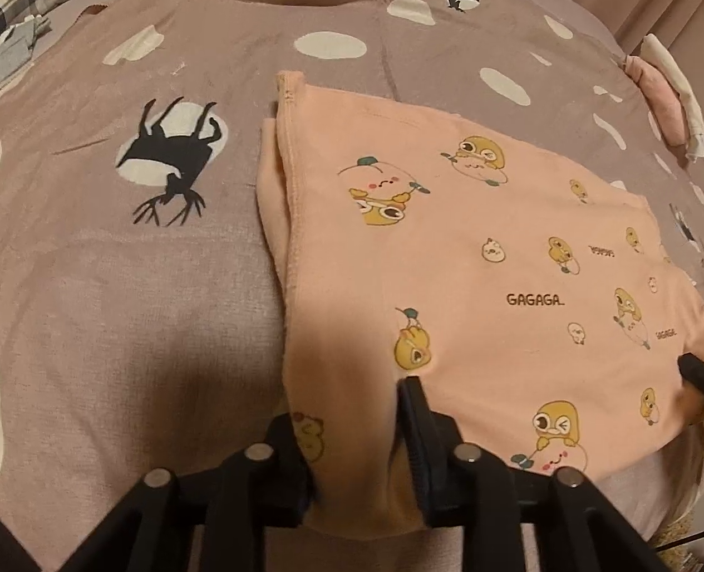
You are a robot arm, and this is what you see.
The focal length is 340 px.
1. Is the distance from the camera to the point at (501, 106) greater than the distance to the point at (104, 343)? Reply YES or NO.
YES
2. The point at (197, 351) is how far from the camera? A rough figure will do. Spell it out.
twelve centimetres
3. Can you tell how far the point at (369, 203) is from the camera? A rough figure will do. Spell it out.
sixteen centimetres
